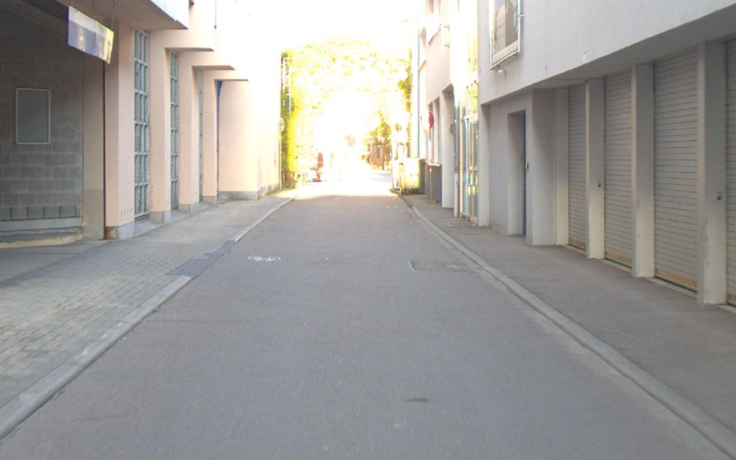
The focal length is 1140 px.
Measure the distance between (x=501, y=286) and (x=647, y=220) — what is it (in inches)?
80.9

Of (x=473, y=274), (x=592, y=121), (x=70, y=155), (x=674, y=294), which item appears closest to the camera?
(x=674, y=294)

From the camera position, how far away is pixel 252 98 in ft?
126

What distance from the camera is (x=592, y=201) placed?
17.0 m

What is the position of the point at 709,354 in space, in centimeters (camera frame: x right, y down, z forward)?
(261, 90, 879)

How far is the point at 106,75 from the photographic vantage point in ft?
63.5

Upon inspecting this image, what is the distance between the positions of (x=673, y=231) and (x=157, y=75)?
542 inches

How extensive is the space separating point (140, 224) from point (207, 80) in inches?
479

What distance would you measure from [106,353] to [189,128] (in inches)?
806

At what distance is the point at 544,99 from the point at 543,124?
0.40 meters

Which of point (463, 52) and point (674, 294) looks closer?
point (674, 294)

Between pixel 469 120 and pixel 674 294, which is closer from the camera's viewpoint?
pixel 674 294

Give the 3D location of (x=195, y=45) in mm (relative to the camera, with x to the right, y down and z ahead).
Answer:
(-3716, -3799, 24436)

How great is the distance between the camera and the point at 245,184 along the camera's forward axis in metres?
38.6

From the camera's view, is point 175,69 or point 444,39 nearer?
point 175,69

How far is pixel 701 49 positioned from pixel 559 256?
5.16m

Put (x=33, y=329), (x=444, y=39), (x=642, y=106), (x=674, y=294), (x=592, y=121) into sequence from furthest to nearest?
(x=444, y=39)
(x=592, y=121)
(x=642, y=106)
(x=674, y=294)
(x=33, y=329)

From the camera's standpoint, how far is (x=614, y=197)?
55.6 feet

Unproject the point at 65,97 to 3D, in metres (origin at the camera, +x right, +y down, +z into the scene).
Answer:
(-5.08, -2.12, 19.06)

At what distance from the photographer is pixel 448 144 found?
112ft

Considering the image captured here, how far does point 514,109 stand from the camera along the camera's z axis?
2193 cm

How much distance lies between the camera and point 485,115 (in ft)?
82.8

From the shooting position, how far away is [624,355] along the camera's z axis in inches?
357
